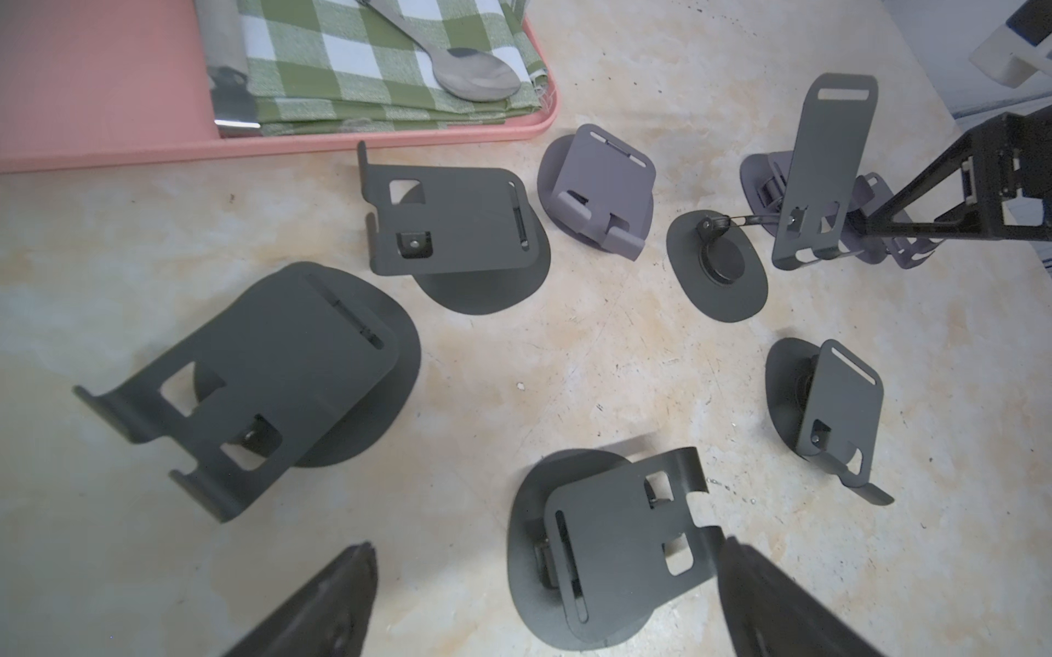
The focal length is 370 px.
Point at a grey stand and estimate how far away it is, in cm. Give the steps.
Pixel: (297, 357)
Edges: (218, 315), (302, 460)
Size in the image = √((302 − 218)² + (460 − 315)²) = 168 px
Physical size ≈ 6.1 cm
Distance = focal length × physical size / size in the image = 370 × 6.1 / 168 = 13.4 cm
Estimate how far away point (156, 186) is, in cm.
15.9
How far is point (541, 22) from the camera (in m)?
0.273
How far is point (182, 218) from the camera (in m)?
0.159
